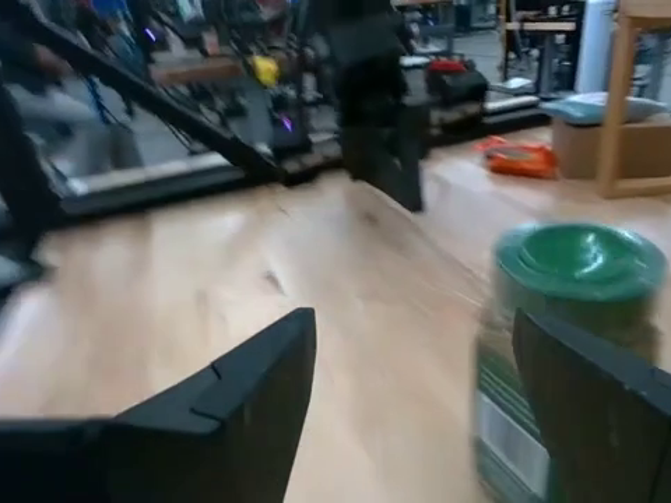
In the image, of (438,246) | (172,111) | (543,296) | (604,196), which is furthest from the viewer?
(172,111)

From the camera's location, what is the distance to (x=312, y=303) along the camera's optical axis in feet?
1.017

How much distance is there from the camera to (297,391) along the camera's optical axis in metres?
0.084

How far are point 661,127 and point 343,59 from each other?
0.305 meters

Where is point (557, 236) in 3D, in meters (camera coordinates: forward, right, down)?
(0.145, 0.074, -0.005)

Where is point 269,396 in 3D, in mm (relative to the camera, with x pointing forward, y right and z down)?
(70, -10, 22)

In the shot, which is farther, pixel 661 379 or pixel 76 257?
pixel 76 257

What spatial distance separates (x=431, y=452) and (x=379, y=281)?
0.475ft

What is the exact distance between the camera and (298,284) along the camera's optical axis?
1.099 feet

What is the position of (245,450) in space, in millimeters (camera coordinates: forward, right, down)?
(62, -12, 27)

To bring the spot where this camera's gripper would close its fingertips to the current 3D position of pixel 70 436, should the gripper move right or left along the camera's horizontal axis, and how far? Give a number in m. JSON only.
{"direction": "left", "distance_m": 0.041}

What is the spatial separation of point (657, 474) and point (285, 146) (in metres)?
0.335

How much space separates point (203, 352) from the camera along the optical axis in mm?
281

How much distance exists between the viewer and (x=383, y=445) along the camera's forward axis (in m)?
0.202

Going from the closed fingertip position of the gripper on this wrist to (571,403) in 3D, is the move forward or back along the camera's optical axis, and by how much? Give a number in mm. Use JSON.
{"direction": "back", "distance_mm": 32}

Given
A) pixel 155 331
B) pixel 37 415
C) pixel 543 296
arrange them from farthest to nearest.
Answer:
pixel 155 331 → pixel 37 415 → pixel 543 296

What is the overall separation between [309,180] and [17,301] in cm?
29.7

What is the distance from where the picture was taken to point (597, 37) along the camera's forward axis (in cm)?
194.6

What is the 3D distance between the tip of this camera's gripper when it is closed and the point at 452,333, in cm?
16.5

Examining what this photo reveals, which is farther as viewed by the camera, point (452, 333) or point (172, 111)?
point (172, 111)

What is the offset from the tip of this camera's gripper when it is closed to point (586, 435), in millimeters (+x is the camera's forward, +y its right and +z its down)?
(-36, 21, 12)

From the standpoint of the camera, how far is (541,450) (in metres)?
0.135

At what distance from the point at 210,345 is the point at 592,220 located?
1.019 feet

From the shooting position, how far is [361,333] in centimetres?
27.5

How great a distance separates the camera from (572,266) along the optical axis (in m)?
0.133

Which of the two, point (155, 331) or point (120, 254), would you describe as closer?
point (155, 331)

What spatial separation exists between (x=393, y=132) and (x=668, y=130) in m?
0.269
